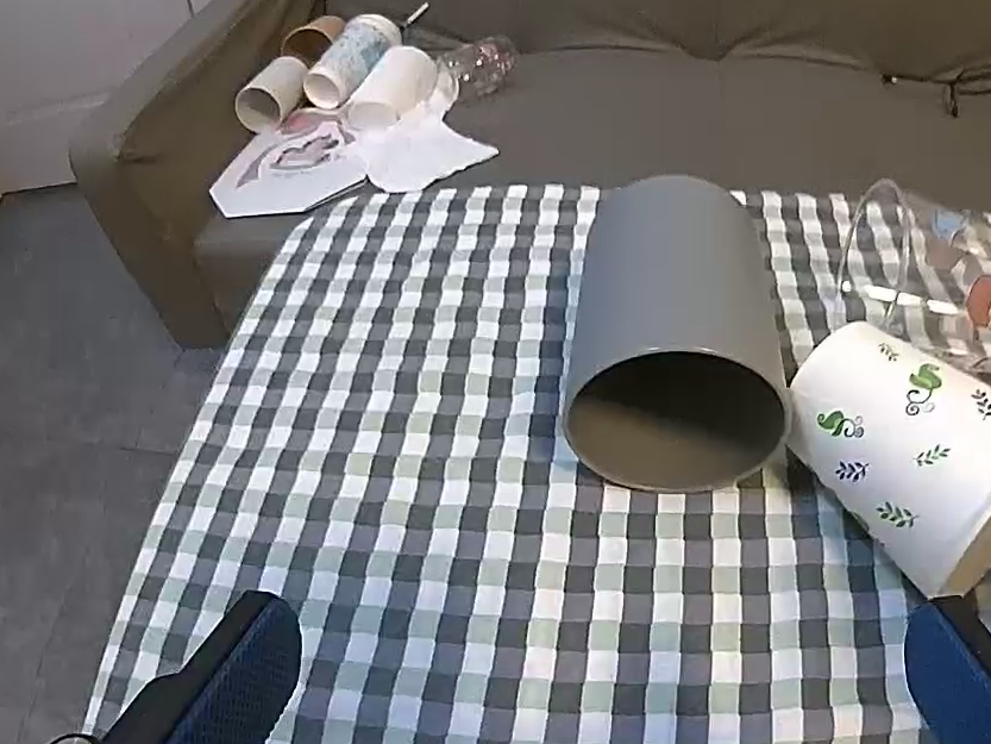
**Question:** Tell me how wide the grey cup at (x=666, y=288) is. Tell me briefly.
**Answer:** Something like 6.4 centimetres.

**Question:** What size is the grey cup at (x=666, y=288) along its longest edge? Tell me briefly.
**Answer:** It's about 11.4 centimetres long.

**Question:** How far is it from the white paper cup at (x=944, y=466) over to the grey cup at (x=666, y=288)? Tell me briefly.
**Answer:** It's about 9.8 centimetres.

**Question:** how far away is the grey cup at (x=666, y=288) from the camera in this shot
Tell me briefly.
**Answer:** Maybe 22.2 centimetres.

